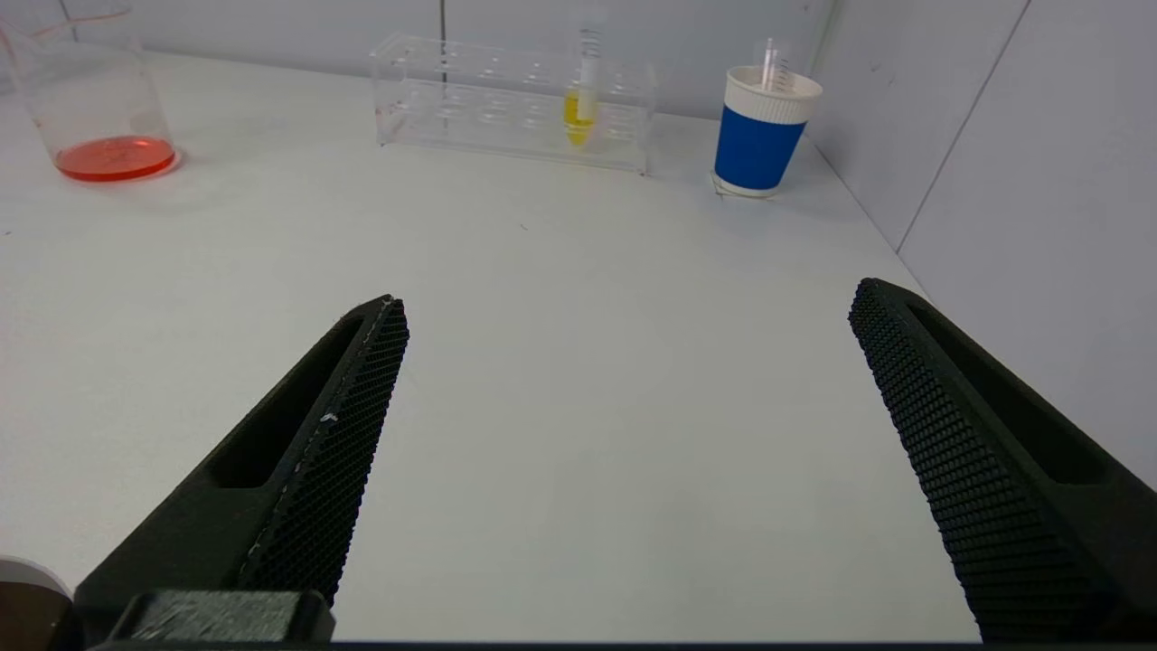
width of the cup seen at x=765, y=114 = 6.3 cm
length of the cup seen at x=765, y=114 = 8.9 cm
